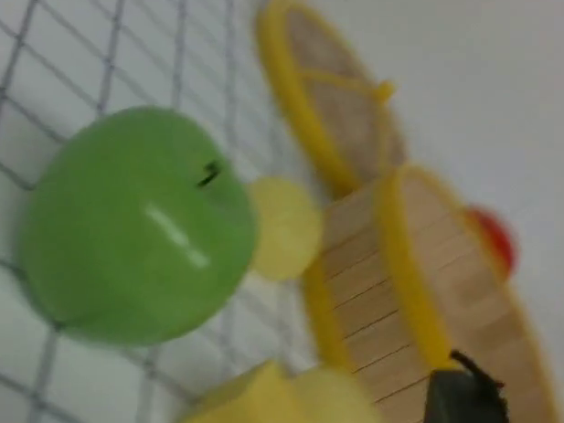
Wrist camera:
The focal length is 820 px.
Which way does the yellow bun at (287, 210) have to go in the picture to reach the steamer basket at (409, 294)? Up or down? Down.
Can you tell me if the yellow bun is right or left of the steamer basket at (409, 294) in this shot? Left.
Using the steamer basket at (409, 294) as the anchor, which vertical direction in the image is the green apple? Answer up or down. Up.
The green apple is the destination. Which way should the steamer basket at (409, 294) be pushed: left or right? Left.
